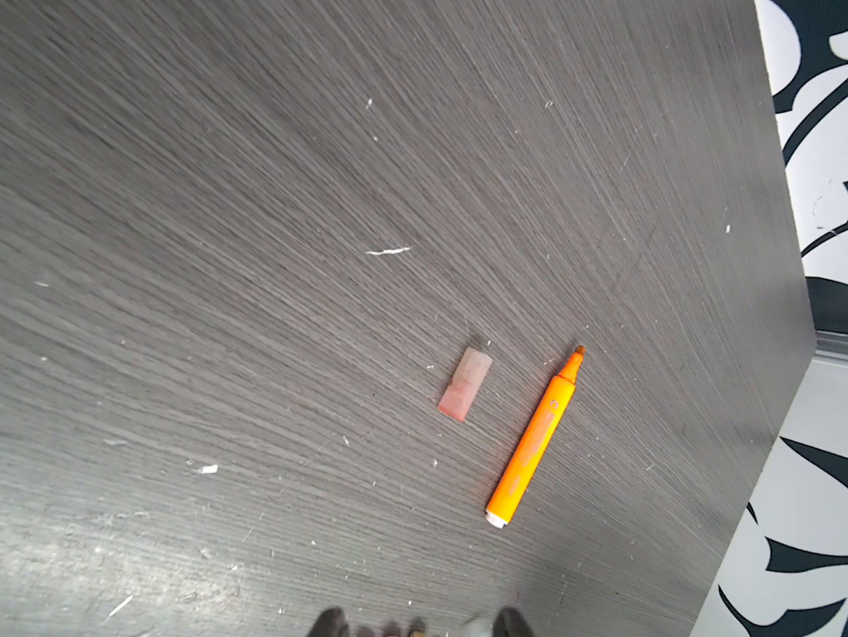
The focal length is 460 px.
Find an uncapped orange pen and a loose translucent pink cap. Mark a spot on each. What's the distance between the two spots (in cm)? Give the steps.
Uncapped orange pen: pixel (531, 442), depth ≈ 29.6 cm
Loose translucent pink cap: pixel (466, 384), depth ≈ 24.8 cm
Offset in the image plane ≈ 5.9 cm
Depth offset = 29.6 - 24.8 = 4.8 cm
Distance = √(offset in the image plane² + depth offset²) = √(5.9² + 4.8²) = 7.6 cm
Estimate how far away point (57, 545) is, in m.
0.162
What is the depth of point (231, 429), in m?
0.190
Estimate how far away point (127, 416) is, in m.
0.166
